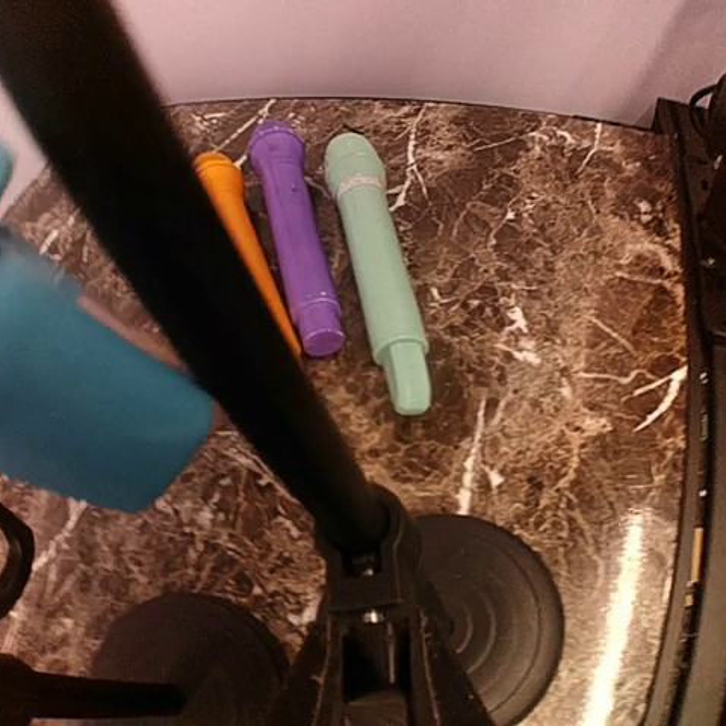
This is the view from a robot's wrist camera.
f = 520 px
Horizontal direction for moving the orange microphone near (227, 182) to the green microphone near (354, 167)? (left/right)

right

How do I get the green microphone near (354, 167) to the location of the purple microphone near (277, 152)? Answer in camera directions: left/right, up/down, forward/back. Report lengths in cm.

6.1 left, 2.6 up, 2.8 forward

